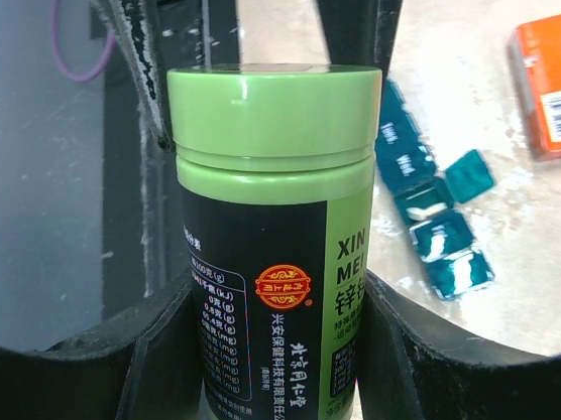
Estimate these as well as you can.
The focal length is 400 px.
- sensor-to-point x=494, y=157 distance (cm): 30.0
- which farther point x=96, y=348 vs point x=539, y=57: point x=539, y=57
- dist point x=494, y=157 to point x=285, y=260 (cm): 27.1
